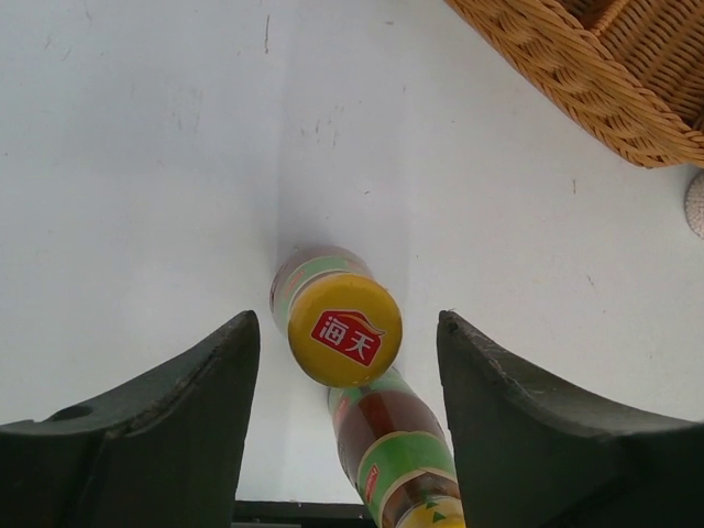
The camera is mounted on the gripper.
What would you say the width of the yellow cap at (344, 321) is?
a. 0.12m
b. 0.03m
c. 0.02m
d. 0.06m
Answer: b.
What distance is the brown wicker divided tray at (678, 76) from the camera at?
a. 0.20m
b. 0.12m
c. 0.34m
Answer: c.
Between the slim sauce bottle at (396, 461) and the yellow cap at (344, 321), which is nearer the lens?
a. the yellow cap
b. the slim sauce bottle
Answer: a.
